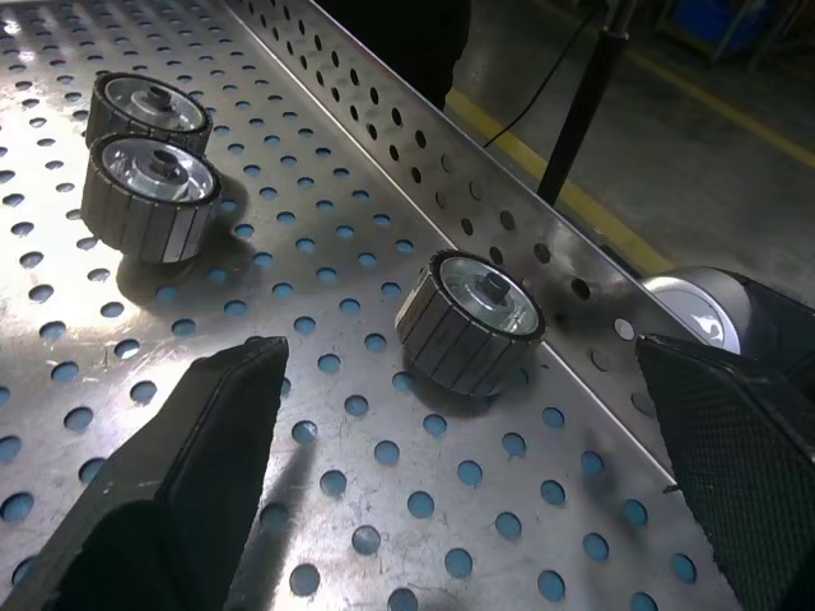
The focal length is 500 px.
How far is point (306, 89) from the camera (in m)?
0.24
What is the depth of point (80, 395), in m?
0.13
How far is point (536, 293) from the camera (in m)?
0.16
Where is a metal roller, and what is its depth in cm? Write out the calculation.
Pixel: (467, 321)
Edges: (413, 289), (519, 359)
Apparent size = sqrt((519 - 413)**2 + (359 - 289)**2) = 127 px
Actual size ~ 3.6 cm
Depth = focal length * actual size / apparent size = 500 * 3.6 / 127 = 14.2 cm
